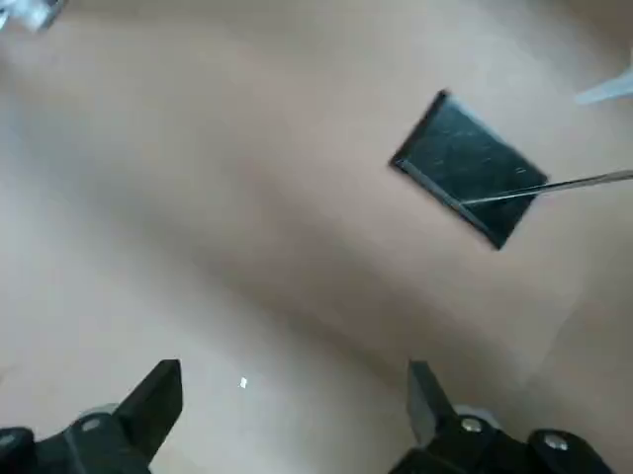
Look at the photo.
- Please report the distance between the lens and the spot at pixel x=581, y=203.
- 57.4 cm
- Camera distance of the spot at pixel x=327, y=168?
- 52.5 cm
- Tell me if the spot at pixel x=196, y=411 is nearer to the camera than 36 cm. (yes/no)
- No
